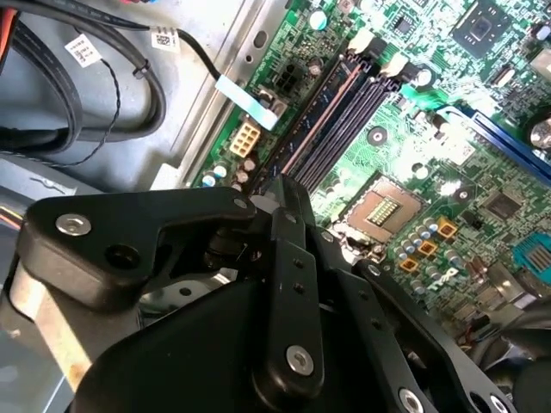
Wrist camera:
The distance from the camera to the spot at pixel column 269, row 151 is 20.0 centimeters.
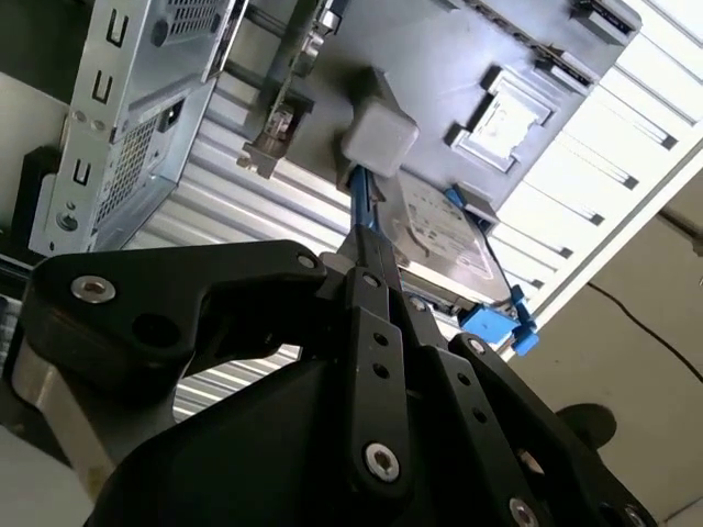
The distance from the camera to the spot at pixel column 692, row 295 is 144.2 centimeters.
